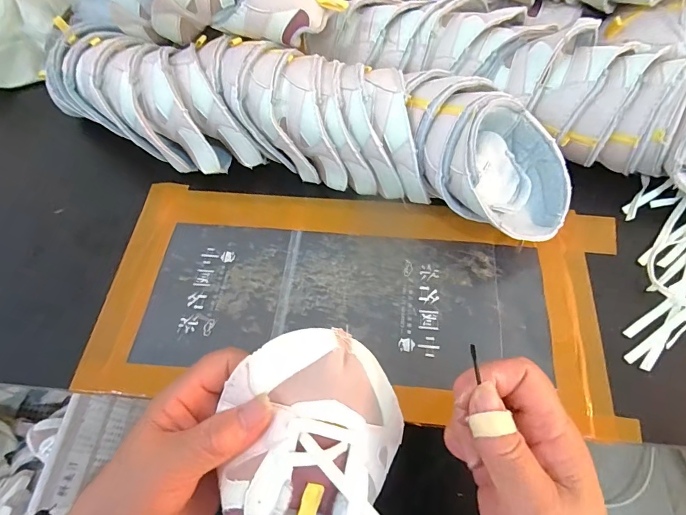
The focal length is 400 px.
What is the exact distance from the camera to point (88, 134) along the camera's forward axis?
49.5cm

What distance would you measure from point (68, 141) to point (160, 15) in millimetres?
217

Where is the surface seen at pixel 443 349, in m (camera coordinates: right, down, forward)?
(0.083, 0.077, 0.333)

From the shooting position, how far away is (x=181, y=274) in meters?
0.384

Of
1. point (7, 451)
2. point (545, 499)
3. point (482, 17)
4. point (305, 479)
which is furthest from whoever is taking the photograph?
point (7, 451)

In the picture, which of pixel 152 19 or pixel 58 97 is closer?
pixel 152 19

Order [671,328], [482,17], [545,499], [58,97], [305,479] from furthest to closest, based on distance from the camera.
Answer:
[58,97] → [482,17] → [671,328] → [305,479] → [545,499]

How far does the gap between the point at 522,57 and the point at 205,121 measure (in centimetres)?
30.0

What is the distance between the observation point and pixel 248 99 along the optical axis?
36.0 cm

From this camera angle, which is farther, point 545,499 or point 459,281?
point 459,281

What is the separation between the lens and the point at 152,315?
1.191 feet

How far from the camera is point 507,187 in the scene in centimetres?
36.7

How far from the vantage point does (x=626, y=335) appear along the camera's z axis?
0.331m

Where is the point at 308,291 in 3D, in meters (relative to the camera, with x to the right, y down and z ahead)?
(-0.031, 0.031, 0.365)

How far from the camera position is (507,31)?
1.228ft

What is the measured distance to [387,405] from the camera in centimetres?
24.9

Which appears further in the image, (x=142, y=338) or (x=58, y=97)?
(x=58, y=97)

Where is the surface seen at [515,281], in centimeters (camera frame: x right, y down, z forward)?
(15.6, 2.2, 36.1)

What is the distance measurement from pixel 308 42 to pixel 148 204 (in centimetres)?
24.0

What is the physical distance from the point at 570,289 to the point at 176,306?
35.2 centimetres

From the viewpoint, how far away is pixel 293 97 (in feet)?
1.144

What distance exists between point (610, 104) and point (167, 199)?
43.6 centimetres

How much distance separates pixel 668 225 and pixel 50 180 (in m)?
0.648
